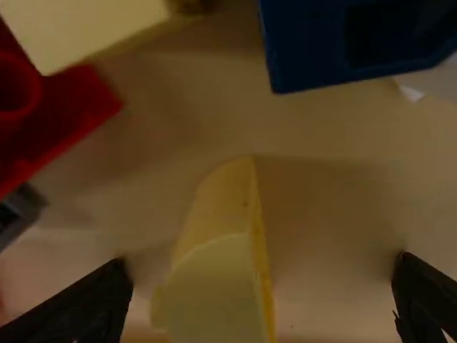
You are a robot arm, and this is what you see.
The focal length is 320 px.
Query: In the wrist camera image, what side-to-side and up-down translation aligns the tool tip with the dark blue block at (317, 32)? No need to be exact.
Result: 6 mm right / 70 mm up
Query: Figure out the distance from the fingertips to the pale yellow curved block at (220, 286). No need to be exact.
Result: About 42 mm
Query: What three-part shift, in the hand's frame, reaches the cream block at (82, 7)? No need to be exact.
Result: 22 mm left / 72 mm up / 28 mm back
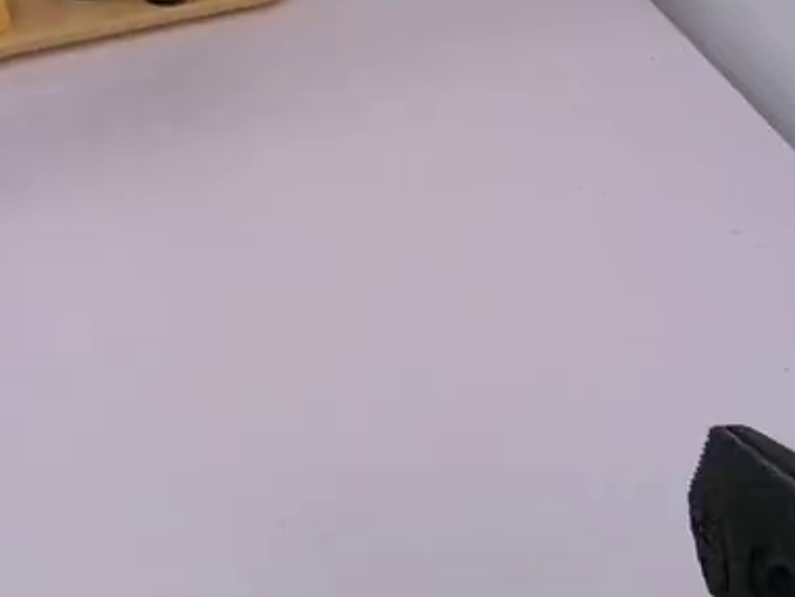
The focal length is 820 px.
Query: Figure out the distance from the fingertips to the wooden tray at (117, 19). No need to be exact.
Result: About 380 mm
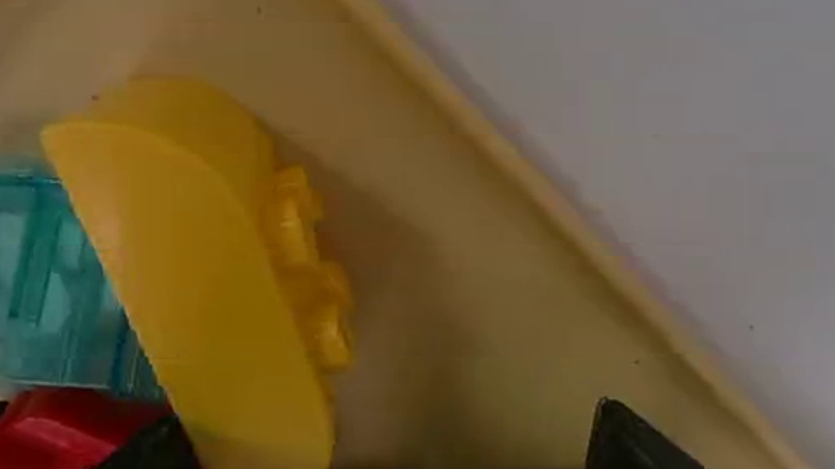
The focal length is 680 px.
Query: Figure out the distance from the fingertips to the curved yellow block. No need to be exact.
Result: About 36 mm
